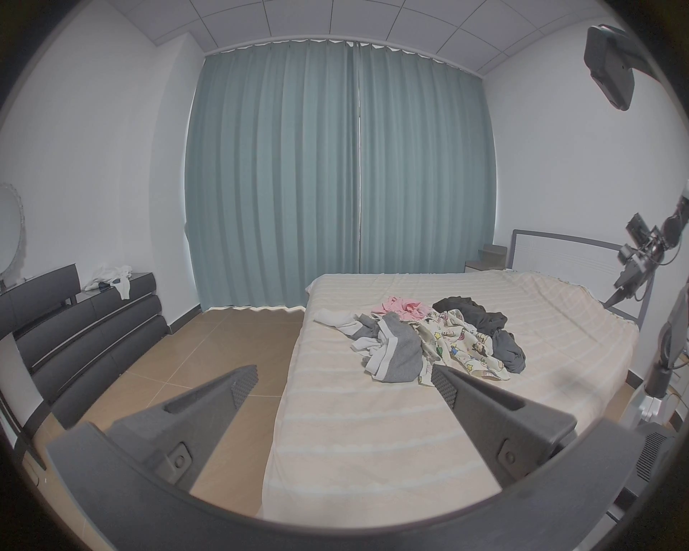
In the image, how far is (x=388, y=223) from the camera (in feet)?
5.564

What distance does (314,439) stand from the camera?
0.913 feet

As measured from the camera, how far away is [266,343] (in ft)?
4.170

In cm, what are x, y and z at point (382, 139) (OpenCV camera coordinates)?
(35.9, -126.5, 146.4)

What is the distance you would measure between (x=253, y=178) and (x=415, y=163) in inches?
60.20

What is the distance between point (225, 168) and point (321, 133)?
945 mm

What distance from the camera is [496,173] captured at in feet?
5.280

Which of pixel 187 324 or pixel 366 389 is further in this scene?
pixel 187 324

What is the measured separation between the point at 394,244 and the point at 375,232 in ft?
0.746

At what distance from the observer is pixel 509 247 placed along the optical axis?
157.3cm

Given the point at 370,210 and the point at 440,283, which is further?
the point at 370,210

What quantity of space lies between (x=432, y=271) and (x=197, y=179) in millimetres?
2558

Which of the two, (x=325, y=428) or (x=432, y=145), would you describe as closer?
(x=325, y=428)

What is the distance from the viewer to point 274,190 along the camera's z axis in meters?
1.524

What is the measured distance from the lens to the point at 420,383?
0.403 meters

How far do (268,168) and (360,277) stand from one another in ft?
4.162

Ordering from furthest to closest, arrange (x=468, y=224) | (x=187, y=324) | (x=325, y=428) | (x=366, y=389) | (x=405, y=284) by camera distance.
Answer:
(x=468, y=224)
(x=187, y=324)
(x=405, y=284)
(x=366, y=389)
(x=325, y=428)

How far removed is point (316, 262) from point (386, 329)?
1287mm

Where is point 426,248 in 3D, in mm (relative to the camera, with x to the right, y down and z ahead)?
(849, -276, 1802)

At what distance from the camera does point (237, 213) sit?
60.36 inches

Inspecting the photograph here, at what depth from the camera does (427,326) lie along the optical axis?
1.742 ft

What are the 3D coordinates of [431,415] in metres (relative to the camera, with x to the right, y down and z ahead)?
(0.186, 0.298, 0.313)

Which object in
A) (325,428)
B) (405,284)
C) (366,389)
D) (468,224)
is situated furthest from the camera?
(468,224)
